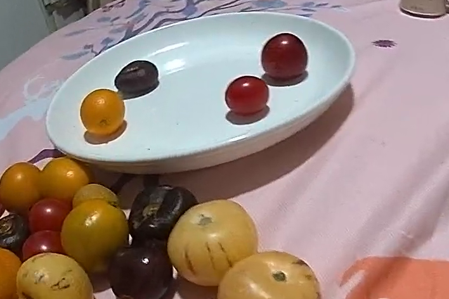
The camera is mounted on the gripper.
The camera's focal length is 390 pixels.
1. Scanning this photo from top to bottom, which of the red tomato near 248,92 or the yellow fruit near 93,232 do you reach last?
the yellow fruit
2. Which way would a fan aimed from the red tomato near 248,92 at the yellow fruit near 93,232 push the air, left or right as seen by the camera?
left
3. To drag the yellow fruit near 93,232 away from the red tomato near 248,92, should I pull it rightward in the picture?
no
